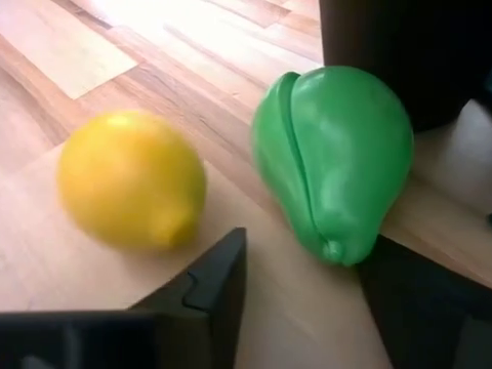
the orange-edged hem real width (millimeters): orange-edged hem not visible
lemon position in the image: (131, 181)
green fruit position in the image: (332, 162)
